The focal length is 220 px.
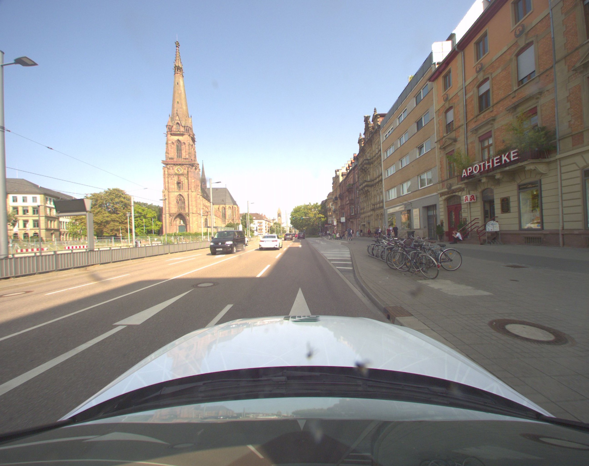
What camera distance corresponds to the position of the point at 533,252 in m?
10.0

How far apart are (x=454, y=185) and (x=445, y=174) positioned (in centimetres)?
166

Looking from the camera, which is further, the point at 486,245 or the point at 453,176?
the point at 453,176

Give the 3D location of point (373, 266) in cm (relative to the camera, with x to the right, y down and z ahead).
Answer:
(285, 130, 841)

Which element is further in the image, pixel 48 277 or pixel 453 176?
pixel 453 176

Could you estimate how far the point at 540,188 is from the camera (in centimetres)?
1201

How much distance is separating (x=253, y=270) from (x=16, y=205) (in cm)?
11672

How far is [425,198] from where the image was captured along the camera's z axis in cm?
2315

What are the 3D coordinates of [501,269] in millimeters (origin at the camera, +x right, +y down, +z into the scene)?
(6670, 1218, 7261)

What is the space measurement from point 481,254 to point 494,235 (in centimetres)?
608

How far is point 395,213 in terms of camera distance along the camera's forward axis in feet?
99.2

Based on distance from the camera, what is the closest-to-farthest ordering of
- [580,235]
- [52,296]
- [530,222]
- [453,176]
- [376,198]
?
1. [52,296]
2. [580,235]
3. [530,222]
4. [453,176]
5. [376,198]

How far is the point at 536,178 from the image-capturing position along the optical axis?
12.2 metres

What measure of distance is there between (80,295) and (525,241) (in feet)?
68.0

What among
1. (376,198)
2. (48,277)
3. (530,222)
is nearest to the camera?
(48,277)

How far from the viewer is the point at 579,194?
1029cm

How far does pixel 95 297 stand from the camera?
559cm

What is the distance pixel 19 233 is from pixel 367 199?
376 ft

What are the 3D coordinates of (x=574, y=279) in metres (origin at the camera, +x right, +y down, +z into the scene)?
(7.07, 1.21, 5.65)

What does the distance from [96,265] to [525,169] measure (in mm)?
23577

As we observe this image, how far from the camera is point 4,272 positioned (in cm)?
828

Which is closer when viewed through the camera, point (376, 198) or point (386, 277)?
point (386, 277)

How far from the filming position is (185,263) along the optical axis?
12.4m
